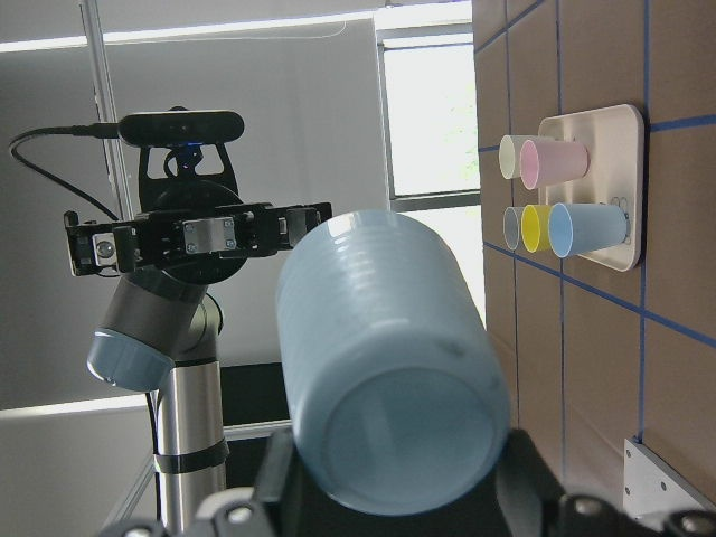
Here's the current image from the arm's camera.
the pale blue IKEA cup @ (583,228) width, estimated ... 6.6 cm.
